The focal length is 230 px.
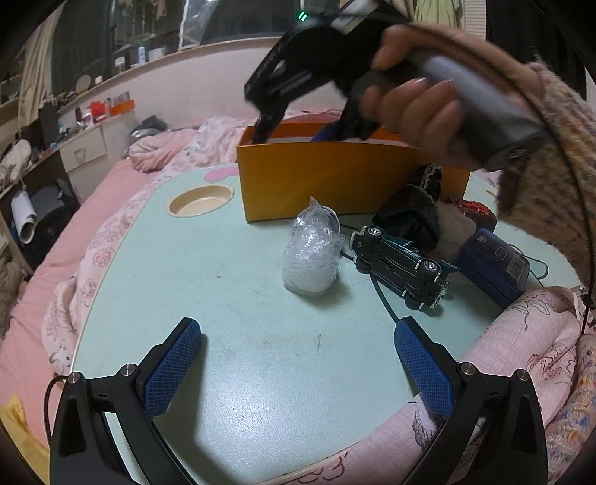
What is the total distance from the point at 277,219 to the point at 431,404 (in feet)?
0.57

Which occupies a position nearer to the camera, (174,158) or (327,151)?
(327,151)

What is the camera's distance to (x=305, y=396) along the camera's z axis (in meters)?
0.09

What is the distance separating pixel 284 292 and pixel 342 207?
0.10 m

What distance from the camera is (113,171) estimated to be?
846 millimetres

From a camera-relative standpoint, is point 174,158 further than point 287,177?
Yes

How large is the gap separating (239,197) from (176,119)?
4.560 ft

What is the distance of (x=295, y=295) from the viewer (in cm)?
13.3

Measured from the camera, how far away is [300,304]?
0.13 meters

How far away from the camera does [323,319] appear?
0.12 m

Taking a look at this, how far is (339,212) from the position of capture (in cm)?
19.6

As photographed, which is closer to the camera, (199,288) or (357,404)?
(357,404)

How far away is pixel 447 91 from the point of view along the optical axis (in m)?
0.07

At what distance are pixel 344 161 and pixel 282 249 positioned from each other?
0.271 ft

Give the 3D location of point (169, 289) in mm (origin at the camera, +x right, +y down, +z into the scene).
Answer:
(-86, 23, 135)

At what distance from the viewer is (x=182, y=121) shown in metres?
1.15

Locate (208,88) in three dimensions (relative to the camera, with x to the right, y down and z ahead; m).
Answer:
(-0.544, -1.005, 1.048)

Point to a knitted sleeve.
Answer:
(551, 150)
